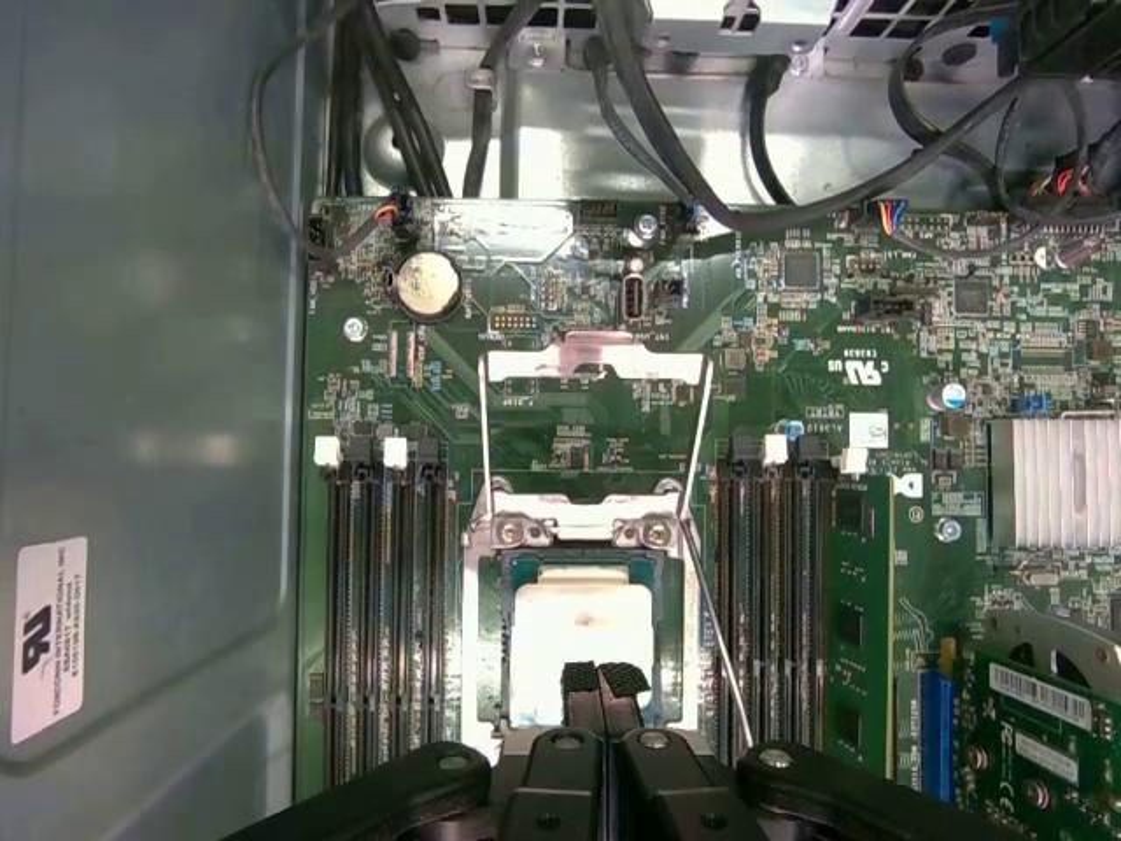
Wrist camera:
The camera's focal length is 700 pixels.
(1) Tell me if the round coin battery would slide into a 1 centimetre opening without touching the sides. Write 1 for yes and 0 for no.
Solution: 0
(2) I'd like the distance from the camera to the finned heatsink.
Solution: 21.9 centimetres.
